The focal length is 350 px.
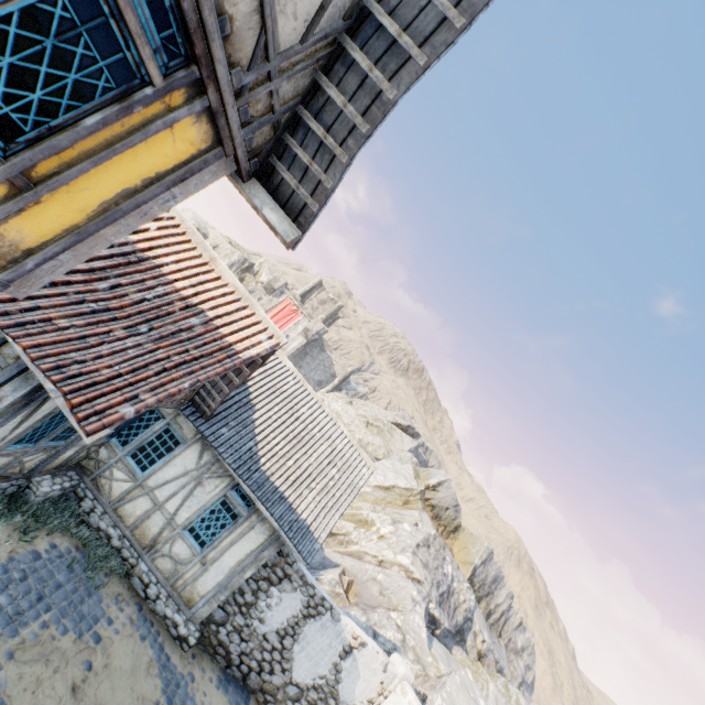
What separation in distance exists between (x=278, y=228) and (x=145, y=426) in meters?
7.38

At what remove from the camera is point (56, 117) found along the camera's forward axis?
9.29ft

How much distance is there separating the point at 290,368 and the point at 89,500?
637 cm

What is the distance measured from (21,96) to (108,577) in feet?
31.0

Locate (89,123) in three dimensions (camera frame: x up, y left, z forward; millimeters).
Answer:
(1938, 2227, 2988)

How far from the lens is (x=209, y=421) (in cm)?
945

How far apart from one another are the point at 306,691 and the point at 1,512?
355 inches

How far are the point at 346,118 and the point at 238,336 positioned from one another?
171 inches

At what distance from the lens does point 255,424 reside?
10.2 meters

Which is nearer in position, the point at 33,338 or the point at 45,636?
the point at 33,338

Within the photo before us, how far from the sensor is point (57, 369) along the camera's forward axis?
191 inches

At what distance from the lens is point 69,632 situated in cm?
641

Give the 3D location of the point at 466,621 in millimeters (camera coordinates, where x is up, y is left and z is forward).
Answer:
(-18612, -7879, 24359)

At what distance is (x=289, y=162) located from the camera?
187 inches

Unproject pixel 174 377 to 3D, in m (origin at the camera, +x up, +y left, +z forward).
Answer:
(-0.41, 2.95, 5.84)

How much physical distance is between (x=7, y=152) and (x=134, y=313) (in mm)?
3603

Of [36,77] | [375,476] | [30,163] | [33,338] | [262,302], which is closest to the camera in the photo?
[36,77]

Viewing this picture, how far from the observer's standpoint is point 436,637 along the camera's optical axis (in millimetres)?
20531

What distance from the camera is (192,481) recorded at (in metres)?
9.30

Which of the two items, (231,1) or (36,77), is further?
(231,1)

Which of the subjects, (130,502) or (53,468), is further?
(130,502)

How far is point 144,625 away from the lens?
26.2 feet

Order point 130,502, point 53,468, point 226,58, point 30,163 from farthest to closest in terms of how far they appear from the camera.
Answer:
point 130,502 > point 53,468 > point 226,58 > point 30,163
